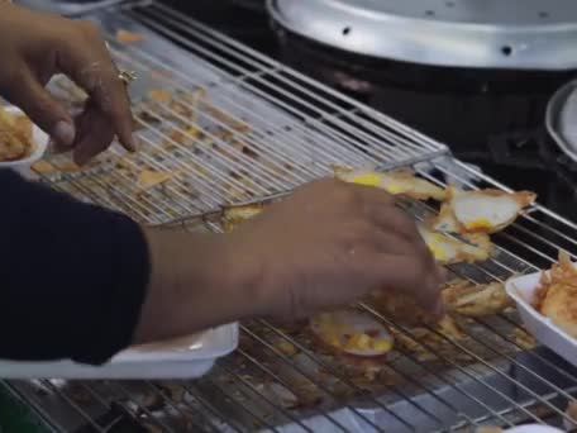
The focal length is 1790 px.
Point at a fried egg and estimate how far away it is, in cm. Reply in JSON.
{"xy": [392, 182], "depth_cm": 154.0}
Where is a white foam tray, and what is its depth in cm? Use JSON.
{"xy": [129, 361], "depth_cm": 123.4}
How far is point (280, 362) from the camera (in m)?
1.345
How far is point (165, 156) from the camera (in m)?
1.695
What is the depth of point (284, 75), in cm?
189.2
